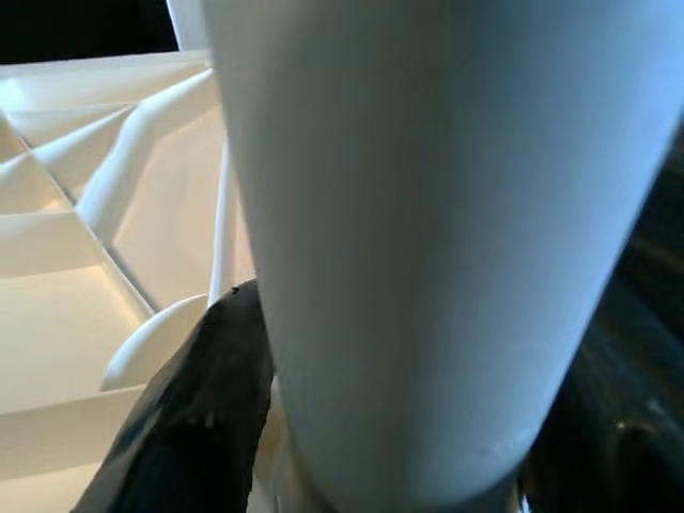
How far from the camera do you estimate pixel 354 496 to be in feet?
0.200

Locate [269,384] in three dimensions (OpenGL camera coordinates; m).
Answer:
(-0.012, -0.022, -0.071)

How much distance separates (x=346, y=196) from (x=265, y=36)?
1.8 centimetres

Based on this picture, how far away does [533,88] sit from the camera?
40mm

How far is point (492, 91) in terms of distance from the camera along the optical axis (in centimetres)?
4.0

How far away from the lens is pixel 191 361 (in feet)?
0.206

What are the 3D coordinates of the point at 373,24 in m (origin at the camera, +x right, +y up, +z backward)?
(0.003, 0.021, -0.039)

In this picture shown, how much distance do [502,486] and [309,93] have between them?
0.059 m

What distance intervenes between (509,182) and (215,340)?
48 mm

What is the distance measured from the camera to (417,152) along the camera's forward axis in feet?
0.142

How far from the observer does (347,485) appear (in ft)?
0.199

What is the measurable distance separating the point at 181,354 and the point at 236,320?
0.033 ft

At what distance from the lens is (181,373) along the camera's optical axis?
0.202ft

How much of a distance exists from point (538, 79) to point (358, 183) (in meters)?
0.020

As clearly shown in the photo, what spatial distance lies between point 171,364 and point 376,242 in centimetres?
3.7

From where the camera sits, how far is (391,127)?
42 mm

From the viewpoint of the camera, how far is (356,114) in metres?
0.043

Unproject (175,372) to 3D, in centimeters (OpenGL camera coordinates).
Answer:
(-2.4, -1.7, -6.2)
